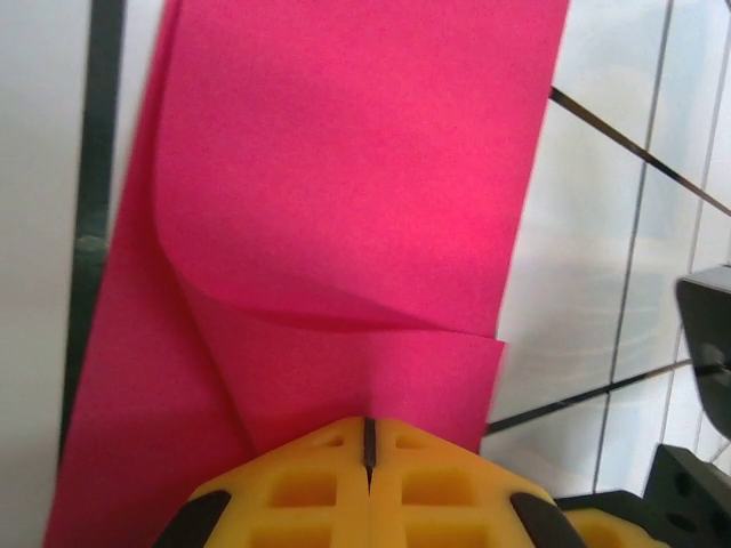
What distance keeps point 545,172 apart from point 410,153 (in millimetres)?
59

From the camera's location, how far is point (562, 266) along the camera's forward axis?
15.0 centimetres

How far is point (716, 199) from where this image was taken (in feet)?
0.910

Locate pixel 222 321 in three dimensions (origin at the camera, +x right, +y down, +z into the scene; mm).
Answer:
(-23, 7, 73)

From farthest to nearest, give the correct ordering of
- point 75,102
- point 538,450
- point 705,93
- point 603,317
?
point 705,93
point 603,317
point 538,450
point 75,102

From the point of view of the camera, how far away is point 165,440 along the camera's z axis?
0.070 meters

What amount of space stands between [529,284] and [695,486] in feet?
0.228

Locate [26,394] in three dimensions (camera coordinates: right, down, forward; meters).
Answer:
(-0.043, 0.015, 0.057)

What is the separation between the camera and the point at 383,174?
91 millimetres

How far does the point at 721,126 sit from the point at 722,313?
0.231 m

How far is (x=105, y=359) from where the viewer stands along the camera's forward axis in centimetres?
6.2

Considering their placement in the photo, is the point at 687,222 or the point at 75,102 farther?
the point at 687,222

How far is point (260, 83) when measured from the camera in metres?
0.072

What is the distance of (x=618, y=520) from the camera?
11.2cm

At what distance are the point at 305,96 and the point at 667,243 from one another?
217 millimetres

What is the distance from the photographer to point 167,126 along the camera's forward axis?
64 millimetres

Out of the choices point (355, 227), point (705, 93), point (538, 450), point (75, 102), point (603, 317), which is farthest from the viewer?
point (705, 93)

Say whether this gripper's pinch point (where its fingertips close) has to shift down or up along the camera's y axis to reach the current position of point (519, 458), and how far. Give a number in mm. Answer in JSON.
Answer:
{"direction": "down", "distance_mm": 26}

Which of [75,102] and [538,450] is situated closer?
[75,102]

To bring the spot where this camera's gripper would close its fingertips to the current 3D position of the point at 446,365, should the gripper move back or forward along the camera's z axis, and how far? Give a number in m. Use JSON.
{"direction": "forward", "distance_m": 0.020}

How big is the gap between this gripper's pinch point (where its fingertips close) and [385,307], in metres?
0.028

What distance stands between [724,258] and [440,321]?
0.313 metres

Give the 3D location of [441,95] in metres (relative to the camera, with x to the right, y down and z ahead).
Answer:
(0.017, -0.040, 0.099)

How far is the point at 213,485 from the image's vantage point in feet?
0.218

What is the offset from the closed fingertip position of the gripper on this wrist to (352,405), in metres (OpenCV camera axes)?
(-0.004, -0.007, 0.000)

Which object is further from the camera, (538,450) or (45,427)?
(538,450)
